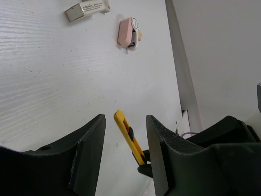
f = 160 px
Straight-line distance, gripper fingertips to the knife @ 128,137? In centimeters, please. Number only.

2.6

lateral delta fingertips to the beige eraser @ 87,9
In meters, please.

left by 0.054

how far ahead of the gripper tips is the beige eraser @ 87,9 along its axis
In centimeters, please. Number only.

14.8

